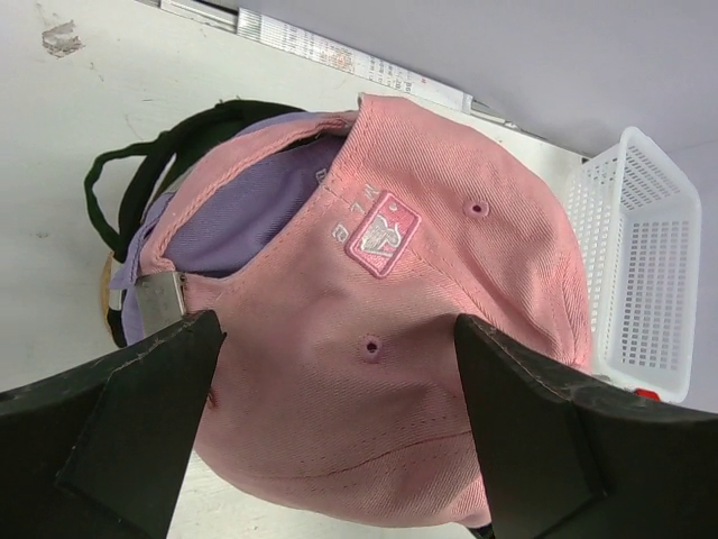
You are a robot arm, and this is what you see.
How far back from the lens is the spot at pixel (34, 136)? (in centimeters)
32.4 cm
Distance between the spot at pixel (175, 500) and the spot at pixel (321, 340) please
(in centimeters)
6.1 cm
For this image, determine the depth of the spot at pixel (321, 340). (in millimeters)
146 mm
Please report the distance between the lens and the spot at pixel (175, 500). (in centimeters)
11.7 cm
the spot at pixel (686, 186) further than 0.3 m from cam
yes
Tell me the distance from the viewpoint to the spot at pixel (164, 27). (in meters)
0.380 m
